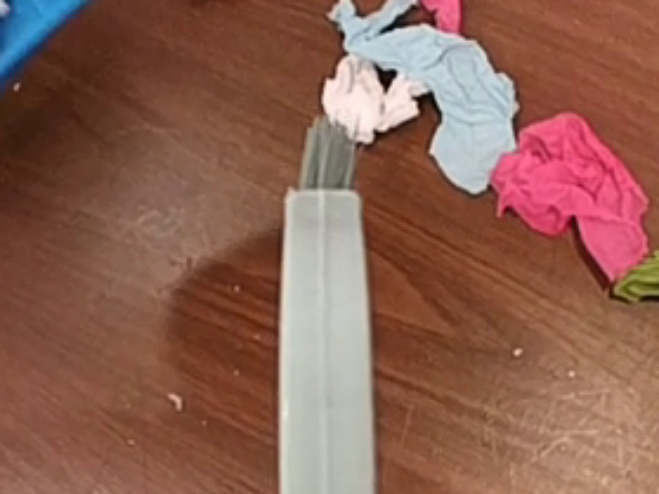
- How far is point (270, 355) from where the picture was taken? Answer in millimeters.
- Looks like 320 mm.
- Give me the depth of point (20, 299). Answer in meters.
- Approximately 0.355 m.
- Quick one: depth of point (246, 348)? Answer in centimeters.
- I'd estimate 32.3 cm.
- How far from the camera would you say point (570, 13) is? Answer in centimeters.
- I'd estimate 33.8 cm.
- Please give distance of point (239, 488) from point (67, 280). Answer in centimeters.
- Looks like 12.5 cm.
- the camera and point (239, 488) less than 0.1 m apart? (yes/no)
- No
